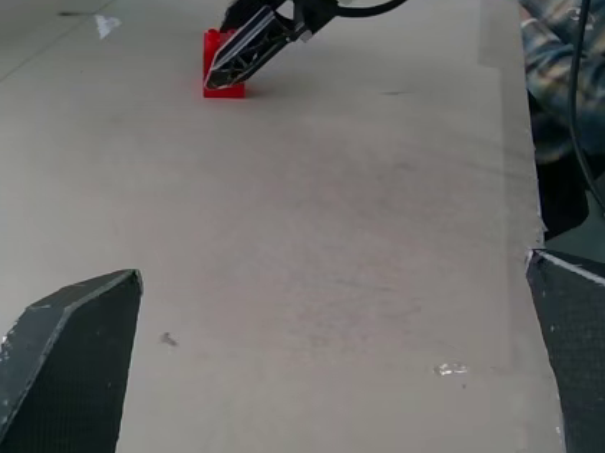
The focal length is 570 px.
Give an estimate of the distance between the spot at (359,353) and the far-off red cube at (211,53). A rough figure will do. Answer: Approximately 246 millimetres.
